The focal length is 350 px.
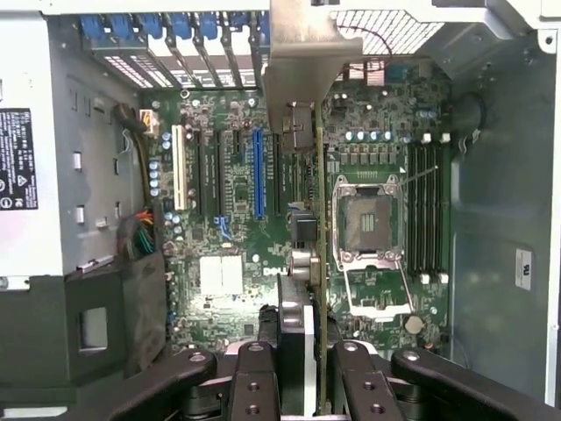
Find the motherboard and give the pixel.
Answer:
(237, 229)

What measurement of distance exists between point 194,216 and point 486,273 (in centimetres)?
28.8

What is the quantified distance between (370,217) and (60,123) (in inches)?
11.35

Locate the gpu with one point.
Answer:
[302, 88]

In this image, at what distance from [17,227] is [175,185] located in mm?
149

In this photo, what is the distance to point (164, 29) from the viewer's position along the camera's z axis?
24.7 cm

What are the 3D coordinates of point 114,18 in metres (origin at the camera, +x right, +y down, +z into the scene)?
(-0.112, -0.133, 0.232)

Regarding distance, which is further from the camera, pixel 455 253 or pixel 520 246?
pixel 455 253

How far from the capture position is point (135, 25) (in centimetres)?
24.5

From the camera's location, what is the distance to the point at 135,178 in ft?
1.13

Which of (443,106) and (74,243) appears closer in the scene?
(74,243)

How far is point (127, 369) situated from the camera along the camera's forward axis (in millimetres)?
259

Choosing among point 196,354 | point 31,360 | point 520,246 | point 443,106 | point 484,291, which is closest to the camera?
point 196,354

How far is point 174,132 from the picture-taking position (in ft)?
1.14

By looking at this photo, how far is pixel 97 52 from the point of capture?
0.26m

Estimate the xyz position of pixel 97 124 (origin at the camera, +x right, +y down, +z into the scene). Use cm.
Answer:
(-14.6, -7.2, 27.4)

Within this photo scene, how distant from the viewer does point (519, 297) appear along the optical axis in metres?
0.26

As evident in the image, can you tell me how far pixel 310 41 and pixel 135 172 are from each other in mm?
295

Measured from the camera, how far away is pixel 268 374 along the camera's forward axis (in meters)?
0.09
